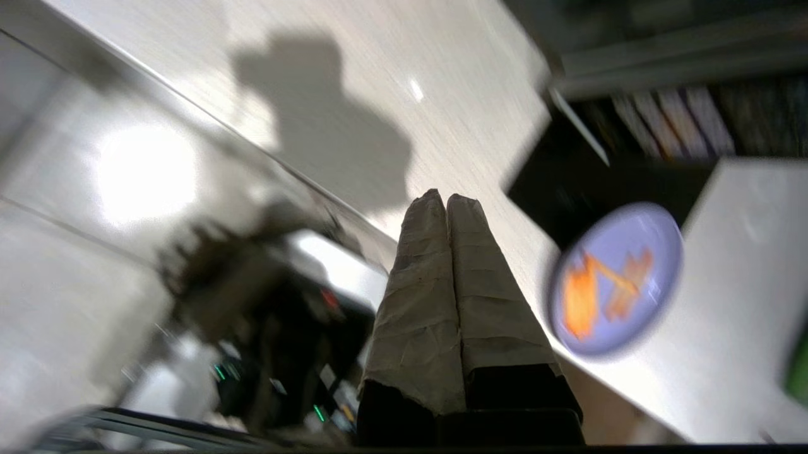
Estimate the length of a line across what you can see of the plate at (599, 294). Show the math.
Real span ≈ 20.4 cm
Opposite edges: (556, 337), (675, 221)
Span in the image = √((675 − 556)² + (337 − 221)²) = 166 px
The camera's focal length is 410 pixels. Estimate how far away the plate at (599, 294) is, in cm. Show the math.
Depth = focal length × real span / span in the image = 410 × 20.4 / 166 = 50.4 cm
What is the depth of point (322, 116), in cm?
31.3
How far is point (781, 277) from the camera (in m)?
0.787
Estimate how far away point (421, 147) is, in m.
0.356
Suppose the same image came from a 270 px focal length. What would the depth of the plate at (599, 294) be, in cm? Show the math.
Depth = focal length × real span / span in the image = 270 × 20.4 / 166 = 33.2 cm
